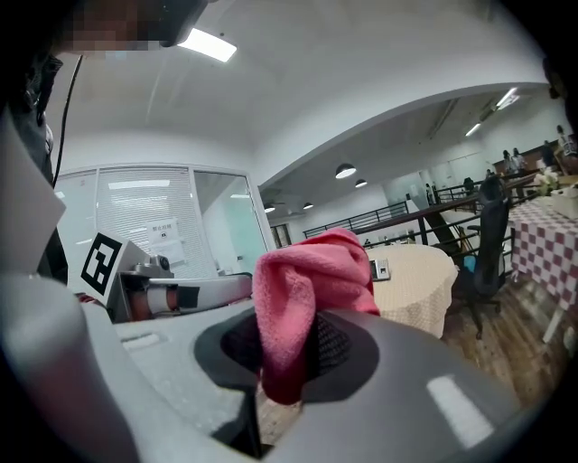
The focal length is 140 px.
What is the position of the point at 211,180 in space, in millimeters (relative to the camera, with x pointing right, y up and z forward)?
(-1216, 786, 1887)

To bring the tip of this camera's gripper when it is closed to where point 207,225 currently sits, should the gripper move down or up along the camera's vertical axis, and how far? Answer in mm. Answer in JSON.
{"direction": "up", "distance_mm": 124}

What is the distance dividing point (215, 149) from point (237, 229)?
4.777ft

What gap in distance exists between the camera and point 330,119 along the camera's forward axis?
5.260 ft

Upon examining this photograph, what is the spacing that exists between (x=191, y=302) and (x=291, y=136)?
2.546m

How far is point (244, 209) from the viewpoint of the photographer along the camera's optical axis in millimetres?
2338

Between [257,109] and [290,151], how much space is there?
1.507 meters

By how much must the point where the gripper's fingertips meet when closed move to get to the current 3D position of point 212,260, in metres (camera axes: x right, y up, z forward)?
(-0.980, -0.335, 1.483)

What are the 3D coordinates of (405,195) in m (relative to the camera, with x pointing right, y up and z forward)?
(6.484, 1.946, 6.094)

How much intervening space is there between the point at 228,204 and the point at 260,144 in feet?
4.828

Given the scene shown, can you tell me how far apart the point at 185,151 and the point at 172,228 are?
1.221m

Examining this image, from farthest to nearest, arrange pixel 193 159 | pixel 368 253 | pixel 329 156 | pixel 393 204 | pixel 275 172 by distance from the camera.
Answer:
pixel 393 204 > pixel 329 156 > pixel 275 172 > pixel 193 159 > pixel 368 253

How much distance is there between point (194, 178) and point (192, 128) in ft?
3.364

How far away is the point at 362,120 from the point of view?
4.425ft

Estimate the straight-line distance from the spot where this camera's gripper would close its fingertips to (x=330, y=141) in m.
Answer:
2.151

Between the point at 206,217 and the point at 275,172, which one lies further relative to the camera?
the point at 275,172

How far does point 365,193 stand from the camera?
710.9cm

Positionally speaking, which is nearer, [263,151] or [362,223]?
[263,151]

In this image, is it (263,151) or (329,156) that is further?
(329,156)

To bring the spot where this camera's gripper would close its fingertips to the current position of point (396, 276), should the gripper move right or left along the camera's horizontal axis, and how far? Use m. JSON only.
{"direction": "right", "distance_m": 0.683}

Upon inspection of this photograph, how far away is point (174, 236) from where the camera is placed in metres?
1.299

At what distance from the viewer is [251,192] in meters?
2.411

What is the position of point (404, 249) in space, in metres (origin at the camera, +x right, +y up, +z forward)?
(1.056, -0.170, 1.031)

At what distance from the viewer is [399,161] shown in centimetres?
543.6

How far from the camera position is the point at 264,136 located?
241.9 centimetres

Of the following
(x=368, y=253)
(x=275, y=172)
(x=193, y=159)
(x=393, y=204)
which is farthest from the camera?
(x=393, y=204)

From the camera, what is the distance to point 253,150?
263.3 centimetres
